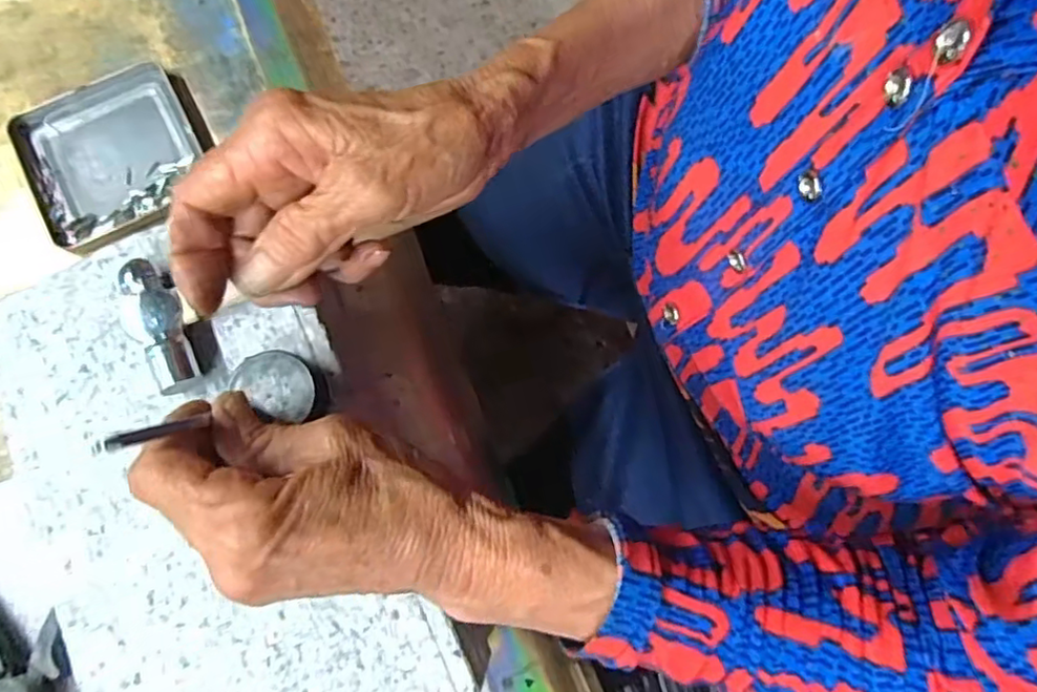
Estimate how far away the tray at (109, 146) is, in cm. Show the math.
Edges: (32, 193), (203, 118)
Physical size: about 11.5 cm
Size in the image = sqrt((203 - 32)^2 + (193 - 118)^2) = 187 px
Focal length: about 660 px
Distance from the camera = focal length * physical size / size in the image = 660 * 11.5 / 187 = 40.6 cm
